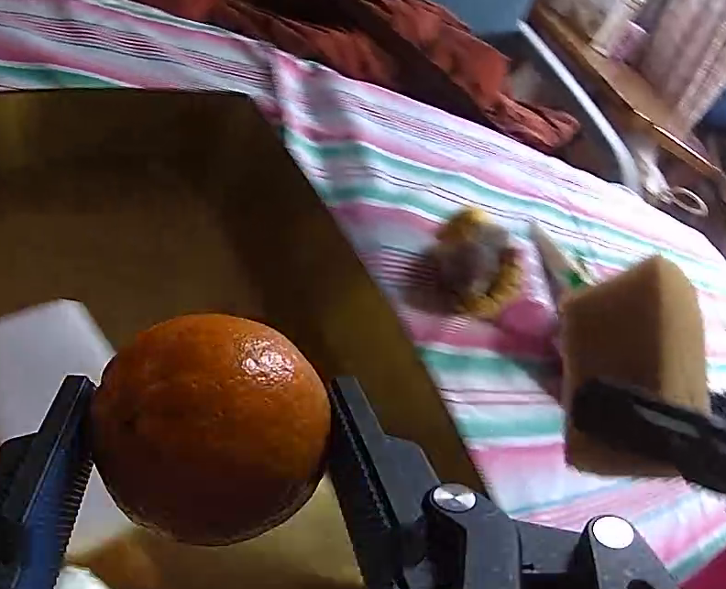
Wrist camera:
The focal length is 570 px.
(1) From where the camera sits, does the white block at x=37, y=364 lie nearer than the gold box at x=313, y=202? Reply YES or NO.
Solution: YES
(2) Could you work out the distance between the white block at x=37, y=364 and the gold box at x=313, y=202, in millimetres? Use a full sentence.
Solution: The gold box at x=313, y=202 lies at a distance from the white block at x=37, y=364 of about 153 millimetres.
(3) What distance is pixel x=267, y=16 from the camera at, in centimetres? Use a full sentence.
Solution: Along the camera's viewing axis, pixel x=267, y=16 is 53.3 centimetres out.
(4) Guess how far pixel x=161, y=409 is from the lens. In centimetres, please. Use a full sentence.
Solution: From the viewpoint of this photo, pixel x=161, y=409 is 9.2 centimetres away.
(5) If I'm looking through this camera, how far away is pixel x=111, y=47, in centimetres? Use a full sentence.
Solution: Pixel x=111, y=47 lies at roughly 35.6 centimetres from the camera.
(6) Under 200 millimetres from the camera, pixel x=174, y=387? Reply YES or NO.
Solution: YES
